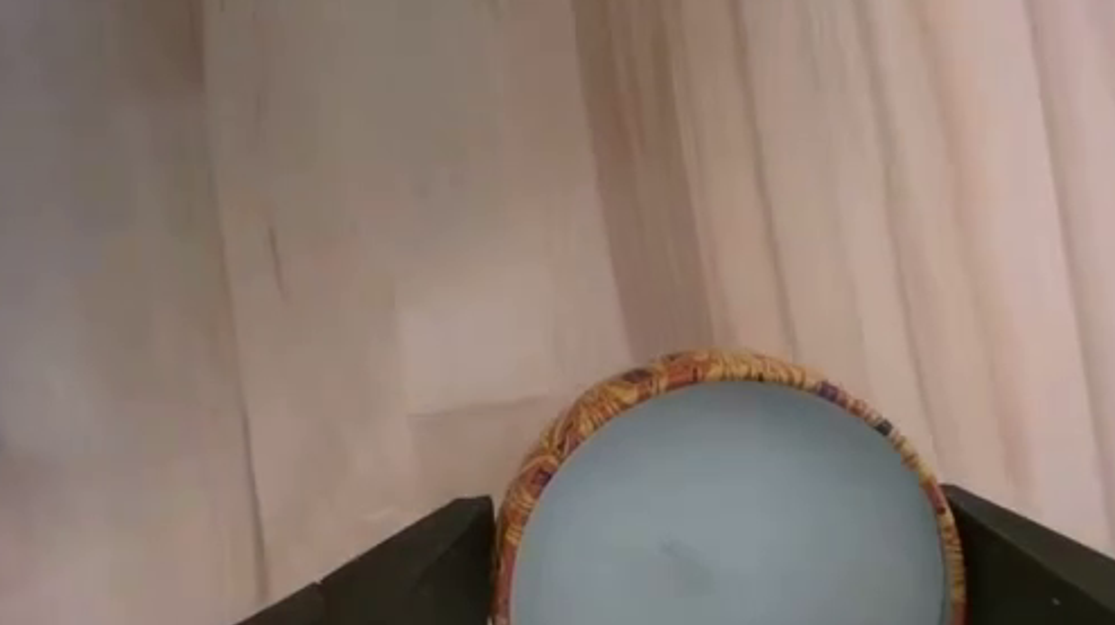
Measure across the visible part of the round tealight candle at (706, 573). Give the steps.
Physical size: about 6.0 cm
Edges: (495, 573), (962, 573)
Apparent size = 962 - 495 = 467 px
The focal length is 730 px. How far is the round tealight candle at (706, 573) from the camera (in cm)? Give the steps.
Distance from the camera = focal length * physical size / apparent size = 730 * 6.0 / 467 = 9.4 cm
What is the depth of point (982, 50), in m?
0.23
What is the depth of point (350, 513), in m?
0.21
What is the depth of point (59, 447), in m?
0.21
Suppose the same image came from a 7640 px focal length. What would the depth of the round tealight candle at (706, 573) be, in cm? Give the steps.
Distance from the camera = focal length * physical size / apparent size = 7640 * 6.0 / 467 = 98.2 cm
